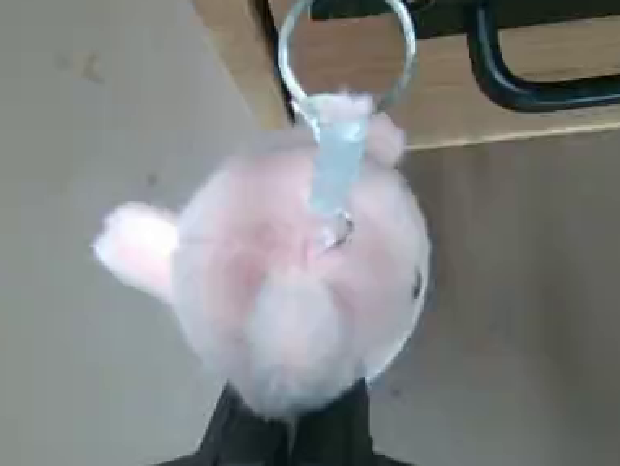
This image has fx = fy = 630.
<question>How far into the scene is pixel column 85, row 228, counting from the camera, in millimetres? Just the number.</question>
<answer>441</answer>
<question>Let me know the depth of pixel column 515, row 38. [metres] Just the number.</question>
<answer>0.226</answer>
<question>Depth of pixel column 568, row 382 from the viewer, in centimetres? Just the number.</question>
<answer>42.0</answer>
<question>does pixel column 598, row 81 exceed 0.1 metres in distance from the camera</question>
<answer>Yes</answer>
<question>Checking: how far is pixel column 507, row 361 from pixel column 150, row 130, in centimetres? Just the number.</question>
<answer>29.3</answer>
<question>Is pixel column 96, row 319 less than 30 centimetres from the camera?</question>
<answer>No</answer>
